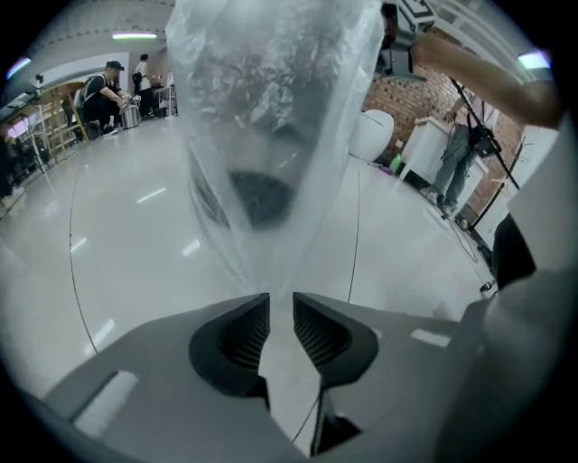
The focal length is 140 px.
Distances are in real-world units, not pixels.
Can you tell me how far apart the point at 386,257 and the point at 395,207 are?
0.328 m

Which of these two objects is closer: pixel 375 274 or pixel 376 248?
pixel 375 274

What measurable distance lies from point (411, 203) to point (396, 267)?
60.2 cm

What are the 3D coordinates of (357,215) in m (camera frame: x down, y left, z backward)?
(-0.038, -0.206, -0.360)

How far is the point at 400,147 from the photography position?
1.352 meters

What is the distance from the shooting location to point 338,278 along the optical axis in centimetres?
22.9

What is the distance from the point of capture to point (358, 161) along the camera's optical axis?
1042 millimetres

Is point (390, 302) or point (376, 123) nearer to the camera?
point (390, 302)

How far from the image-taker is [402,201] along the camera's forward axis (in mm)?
569

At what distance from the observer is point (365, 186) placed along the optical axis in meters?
0.523

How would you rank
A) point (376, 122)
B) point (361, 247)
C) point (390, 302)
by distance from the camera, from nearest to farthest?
1. point (390, 302)
2. point (361, 247)
3. point (376, 122)

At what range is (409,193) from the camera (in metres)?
0.815

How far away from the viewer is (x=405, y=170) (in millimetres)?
1180

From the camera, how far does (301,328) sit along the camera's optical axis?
9.8 centimetres

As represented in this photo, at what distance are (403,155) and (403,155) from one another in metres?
0.020

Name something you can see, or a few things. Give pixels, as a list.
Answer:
- bag (271, 108)

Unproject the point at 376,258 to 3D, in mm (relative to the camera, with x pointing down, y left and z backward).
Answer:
(65, -205, -269)

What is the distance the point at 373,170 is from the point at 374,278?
1.035 m
